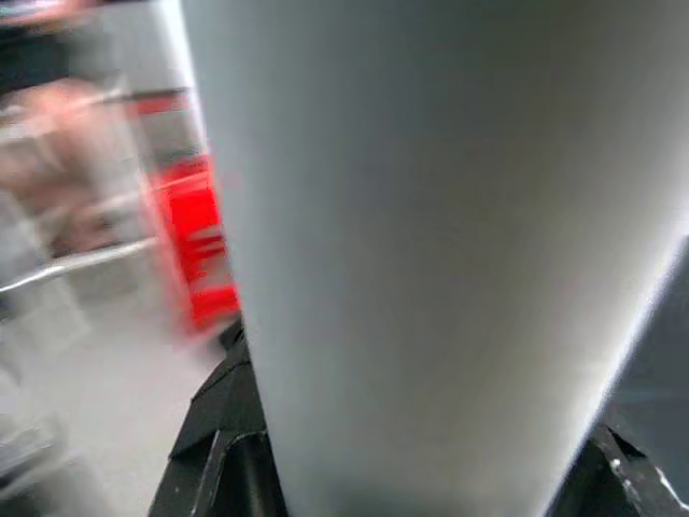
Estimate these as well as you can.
Q1. what depth is the point at (598, 330) at
Report lengths in centimeters. Use a full sentence.
A1. The point at (598, 330) sits 4.7cm from the camera.

Q2. what depth is the point at (596, 46) at
Report lengths in centimeters. Use a full sentence.
A2. The point at (596, 46) sits 3.4cm from the camera.

Q3. what depth is the point at (467, 227) at
Report lengths in centimeters. Use a full sentence.
A3. The point at (467, 227) sits 4.0cm from the camera.

Q4. what depth is the point at (660, 200) at
Report lengths in centimeters. Use a full sentence.
A4. The point at (660, 200) sits 4.0cm from the camera.

Q5. what depth is the point at (285, 234) at
Report lengths in centimeters. Use a full sentence.
A5. The point at (285, 234) sits 4.5cm from the camera.

